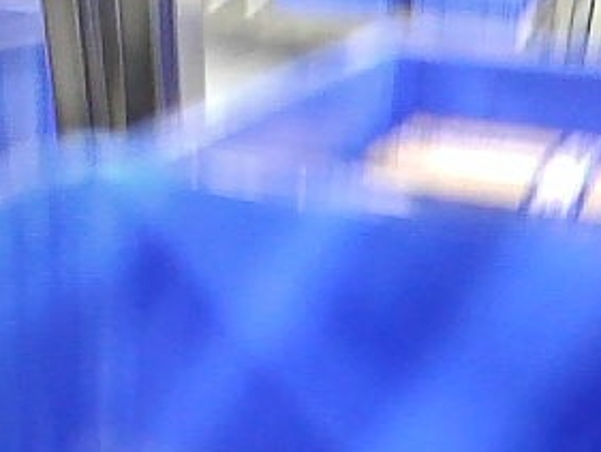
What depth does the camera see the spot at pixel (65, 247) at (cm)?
48.7 cm
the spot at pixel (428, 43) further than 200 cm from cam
No
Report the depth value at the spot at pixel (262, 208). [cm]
48.3 cm
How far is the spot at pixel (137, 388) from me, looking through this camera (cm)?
53.8 cm
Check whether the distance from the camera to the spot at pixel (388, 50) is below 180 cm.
Yes
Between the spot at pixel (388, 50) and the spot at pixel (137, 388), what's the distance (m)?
0.453 m
